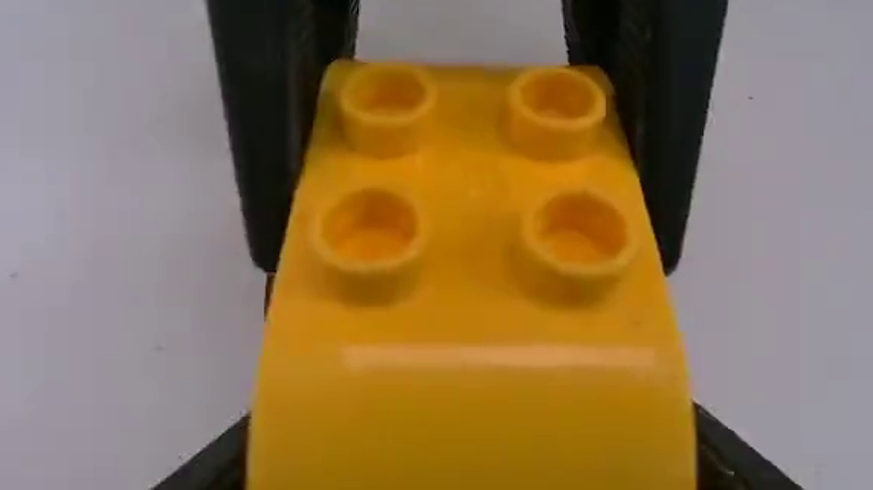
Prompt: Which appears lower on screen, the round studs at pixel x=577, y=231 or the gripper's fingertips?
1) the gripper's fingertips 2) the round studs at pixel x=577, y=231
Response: 1)

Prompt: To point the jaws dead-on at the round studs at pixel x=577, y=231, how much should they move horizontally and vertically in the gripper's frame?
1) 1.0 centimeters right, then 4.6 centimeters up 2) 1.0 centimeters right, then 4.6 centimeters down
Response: 1)

